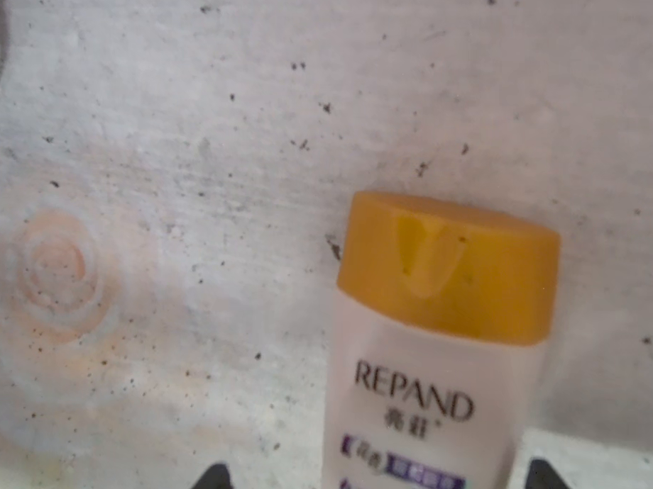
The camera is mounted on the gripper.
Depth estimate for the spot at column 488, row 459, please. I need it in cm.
9.3 centimeters
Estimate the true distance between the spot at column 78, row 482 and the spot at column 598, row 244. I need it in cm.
17.5 centimeters
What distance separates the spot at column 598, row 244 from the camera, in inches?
3.8 inches
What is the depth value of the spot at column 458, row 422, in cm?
9.2 centimeters
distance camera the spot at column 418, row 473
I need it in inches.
3.8 inches
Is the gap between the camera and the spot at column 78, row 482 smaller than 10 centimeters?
no
